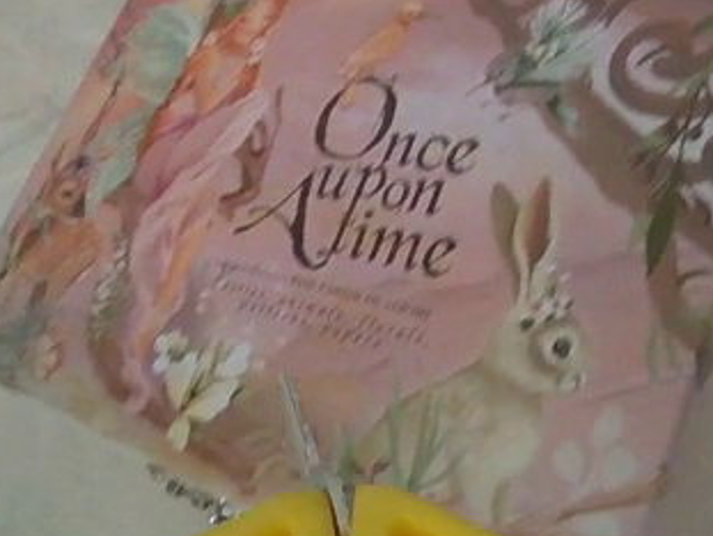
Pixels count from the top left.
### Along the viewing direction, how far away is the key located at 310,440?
Around 222 millimeters.

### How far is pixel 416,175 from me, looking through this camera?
It's about 239 millimeters away.

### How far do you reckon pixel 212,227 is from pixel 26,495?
Straight line: 184 millimeters.

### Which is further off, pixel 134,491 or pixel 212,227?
Pixel 134,491, I'd say.

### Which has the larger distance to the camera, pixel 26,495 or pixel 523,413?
My answer is pixel 26,495.

